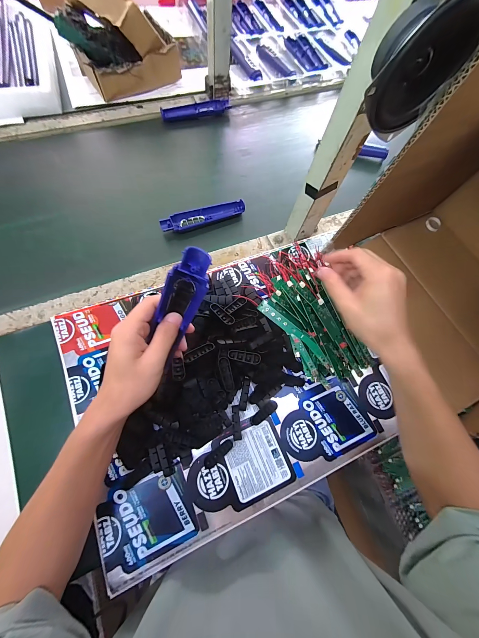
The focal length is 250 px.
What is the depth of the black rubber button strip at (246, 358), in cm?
36.9
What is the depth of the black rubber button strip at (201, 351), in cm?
36.6
